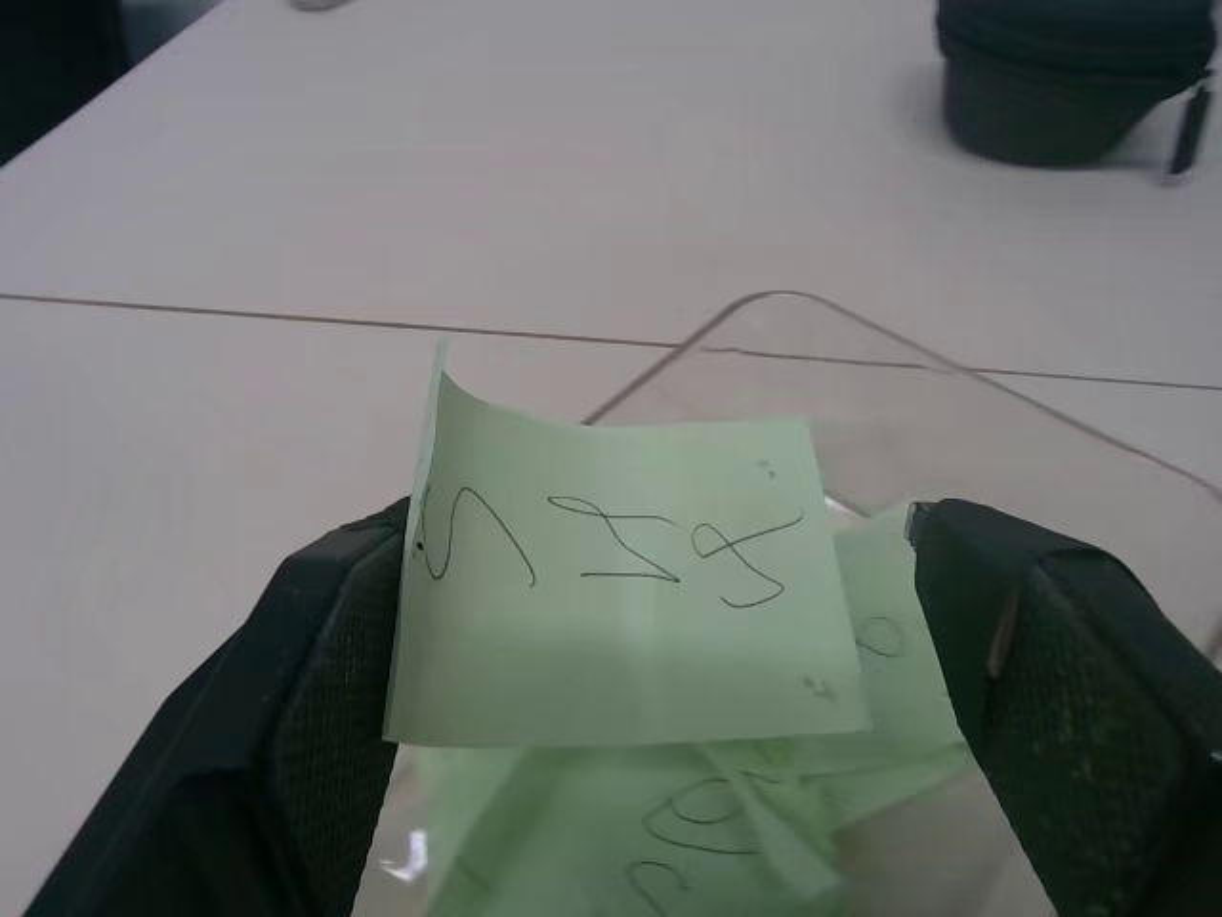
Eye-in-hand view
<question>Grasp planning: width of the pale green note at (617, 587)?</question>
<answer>About 5.8 centimetres</answer>
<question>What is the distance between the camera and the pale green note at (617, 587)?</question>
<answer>About 10.0 centimetres</answer>
